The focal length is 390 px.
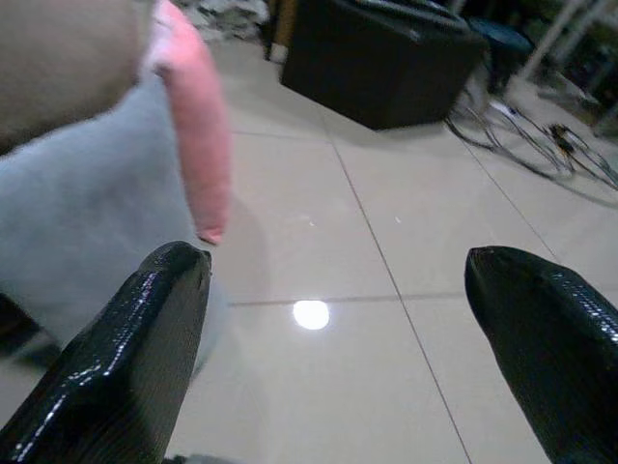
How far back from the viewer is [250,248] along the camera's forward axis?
79.6 centimetres

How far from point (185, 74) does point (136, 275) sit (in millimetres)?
515

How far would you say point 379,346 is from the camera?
72.1 centimetres

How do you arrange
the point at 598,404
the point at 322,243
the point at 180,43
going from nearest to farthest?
the point at 598,404 → the point at 180,43 → the point at 322,243

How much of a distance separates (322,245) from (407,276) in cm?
19.7

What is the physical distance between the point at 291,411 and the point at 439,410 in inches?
10.23

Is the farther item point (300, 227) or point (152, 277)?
point (300, 227)

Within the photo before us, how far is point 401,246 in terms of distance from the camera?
910 mm

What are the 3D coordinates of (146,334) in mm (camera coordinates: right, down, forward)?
(-26, 17, 64)

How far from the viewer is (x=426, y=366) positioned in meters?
0.718

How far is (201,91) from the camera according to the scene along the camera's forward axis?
1.844 ft

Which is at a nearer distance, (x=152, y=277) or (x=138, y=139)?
(x=152, y=277)

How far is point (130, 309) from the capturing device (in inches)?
2.59

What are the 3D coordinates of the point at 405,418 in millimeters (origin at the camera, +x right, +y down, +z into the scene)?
(158, 310, 640)

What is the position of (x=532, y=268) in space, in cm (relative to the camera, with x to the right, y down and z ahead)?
(4.6, 0.8, 7.9)

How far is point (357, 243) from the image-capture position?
881 mm

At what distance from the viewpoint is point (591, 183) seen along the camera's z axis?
1.390 metres

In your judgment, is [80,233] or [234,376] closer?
[80,233]

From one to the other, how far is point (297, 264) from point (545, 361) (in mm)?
733

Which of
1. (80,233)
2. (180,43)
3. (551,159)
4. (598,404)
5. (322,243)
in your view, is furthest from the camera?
(551,159)

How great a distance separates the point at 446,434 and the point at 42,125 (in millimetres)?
705

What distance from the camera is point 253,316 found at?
692mm

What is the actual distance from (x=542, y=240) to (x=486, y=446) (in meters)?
0.633
